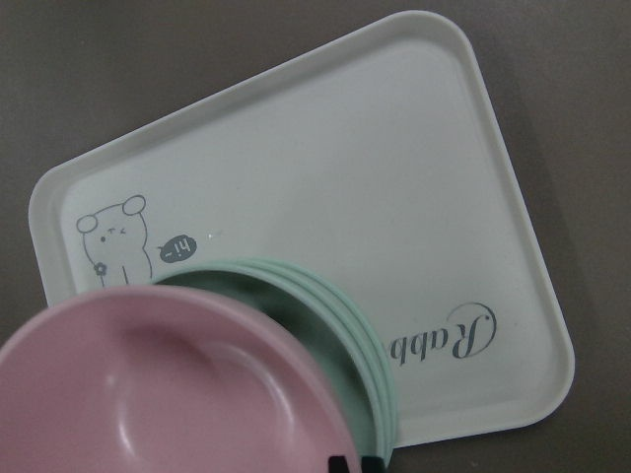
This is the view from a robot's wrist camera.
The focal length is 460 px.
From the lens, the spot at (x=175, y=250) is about 29.5 cm away.
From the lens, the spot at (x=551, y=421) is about 23.0 cm away.
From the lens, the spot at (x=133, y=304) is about 20.1 cm away.
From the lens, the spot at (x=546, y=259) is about 23.1 cm away.
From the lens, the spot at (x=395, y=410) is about 25.0 cm away.
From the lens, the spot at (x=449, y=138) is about 24.3 cm away.
